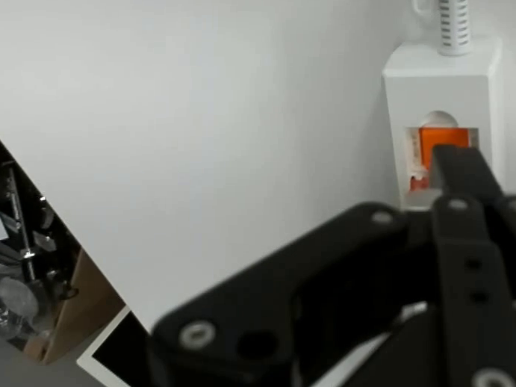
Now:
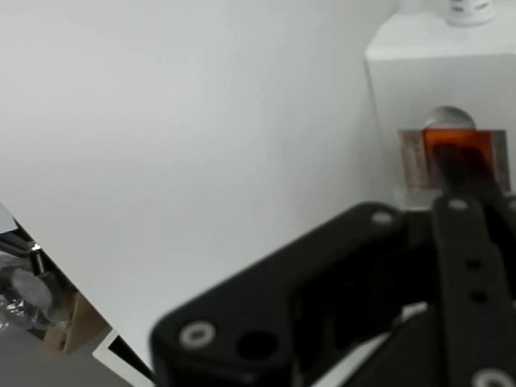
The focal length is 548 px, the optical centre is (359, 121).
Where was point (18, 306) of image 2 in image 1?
[2, 315]
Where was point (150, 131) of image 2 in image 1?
[194, 132]
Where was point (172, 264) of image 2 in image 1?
[198, 248]
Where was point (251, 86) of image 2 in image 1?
[283, 97]
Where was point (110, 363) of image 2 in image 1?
[94, 371]
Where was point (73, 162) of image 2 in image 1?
[120, 158]
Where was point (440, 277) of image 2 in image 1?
on the gripper
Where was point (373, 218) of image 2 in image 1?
on the gripper
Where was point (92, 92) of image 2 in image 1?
[148, 99]
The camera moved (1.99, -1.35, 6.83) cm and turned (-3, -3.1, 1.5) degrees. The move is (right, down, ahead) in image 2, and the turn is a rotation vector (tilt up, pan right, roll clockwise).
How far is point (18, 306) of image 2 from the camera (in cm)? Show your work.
Same point in image 1: (2, 315)
Lens distortion: small
With the camera's turn undone = (2, 315) rotated by (3, 3.1, -1.5) degrees = (53, 286)
Parallax in x = 53 − 18 = 35 px
Pixels from centre = 53 − 359 = -306 px
Depth = (focal length × move right − pixels from centre × move ahead) / parallax = (548 × 1.99 − (-306) × 6.83) / 35 = (1090.52 − (-2089.98)) / 35 = 3180.5 / 35 = 90.9 cm
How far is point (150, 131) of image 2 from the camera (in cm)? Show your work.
Same point in image 1: (194, 132)
Lens distortion: small
With the camera's turn undone = (194, 132) rotated by (3, 3.1, -1.5) degrees = (226, 107)
Parallax in x = 226 − 150 = 76 px
Pixels from centre = 226 − 359 = -133 px
Depth = (focal length × move right − pixels from centre × move ahead) / parallax = (548 × 1.99 − (-133) × 6.83) / 76 = (1090.52 − (-908.39)) / 76 = 1998.91 / 76 = 26.3 cm
